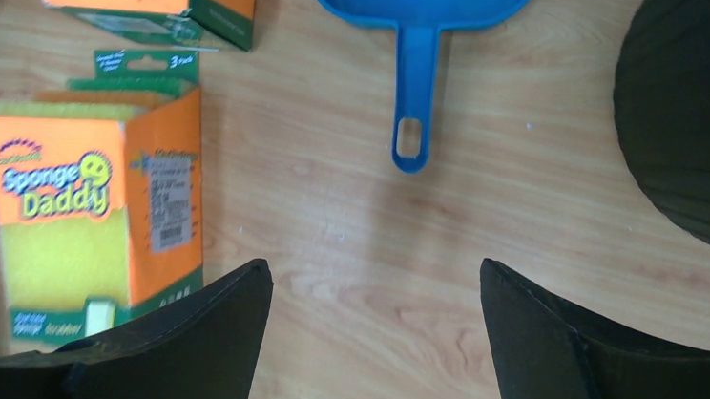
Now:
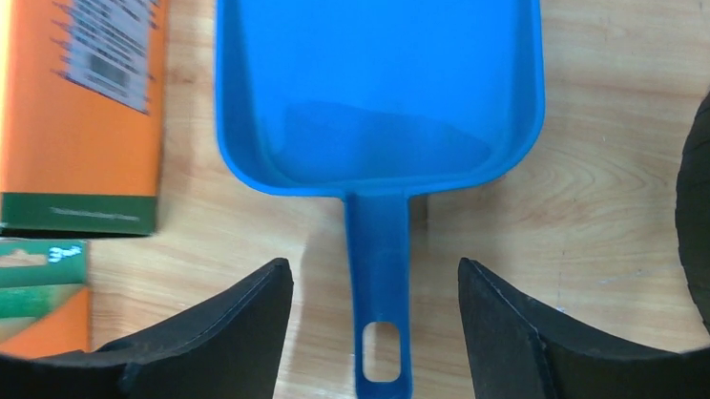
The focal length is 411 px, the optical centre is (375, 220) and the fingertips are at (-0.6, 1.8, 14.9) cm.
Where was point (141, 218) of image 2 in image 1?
[246, 34]
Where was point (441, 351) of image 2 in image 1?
[450, 148]
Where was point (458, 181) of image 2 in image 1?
[474, 21]
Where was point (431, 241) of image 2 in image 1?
[449, 72]
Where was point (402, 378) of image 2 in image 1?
[421, 153]
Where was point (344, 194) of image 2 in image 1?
[397, 23]
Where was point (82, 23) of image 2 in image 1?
out of view
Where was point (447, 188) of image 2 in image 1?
[466, 26]
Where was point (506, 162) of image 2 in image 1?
[507, 10]
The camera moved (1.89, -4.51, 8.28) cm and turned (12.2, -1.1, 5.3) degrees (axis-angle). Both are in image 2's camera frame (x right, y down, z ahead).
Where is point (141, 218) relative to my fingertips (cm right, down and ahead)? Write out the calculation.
In image 1: (246, 34)
Lens distortion: small
Corrected for the turn = (246, 34) rotated by (-12.2, 1.1, -5.3) degrees = (251, 143)
Parallax in x = 251 - 141 = 110 px
Pixels from centre = 251 - 375 = -124 px
Depth = (focal length × move right - pixels from centre × move ahead) / parallax = (411 × 1.89 - (-124) × 8.28) / 110 = (776.79 - (-1026.72)) / 110 = 1803.51 / 110 = 16.4 cm
Right of the camera = (x - centre x) × depth / focal length = (141 - 375) × 16.4 / 411 = -9.3 cm
Down from the camera = (y - centre y) × depth / focal length = (218 - 220) × 16.4 / 411 = -0.1 cm
From the fingertips = (right, down, depth) - fingertips = (-9.3, -0.1, 16.4) - (-0.6, 1.8, 14.9) = (-8.7, -1.9, 1.5) cm
Would closing now pinch that exact spot? no
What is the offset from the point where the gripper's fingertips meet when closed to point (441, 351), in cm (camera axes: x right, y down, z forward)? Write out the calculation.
In image 1: (450, 148)
Lens distortion: small
Corrected for the turn = (450, 148) rotated by (-12.2, 1.1, -5.3) degrees = (454, 229)
Parallax in y = 229 - 351 = -122 px
Pixels from centre = 229 - 220 = 9 px
Depth = (focal length × move down - pixels from centre × move ahead) / parallax = (411 × (-4.51) - 9 × 8.28) / (-122) = (-1853.61 - 74.52) / (-122) = -1928.13 / (-122) = 15.8 cm
Right of the camera = (x - centre x) × depth / focal length = (441 - 375) × 15.8 / 411 = 2.5 cm
Down from the camera = (y - centre y) × depth / focal length = (351 - 220) × 15.8 / 411 = 5.0 cm
From the fingertips = (right, down, depth) - fingertips = (2.5, 5.0, 15.8) - (-0.6, 1.8, 14.9) = (3.1, 3.2, 0.9) cm
Would closing now pinch that exact spot? no
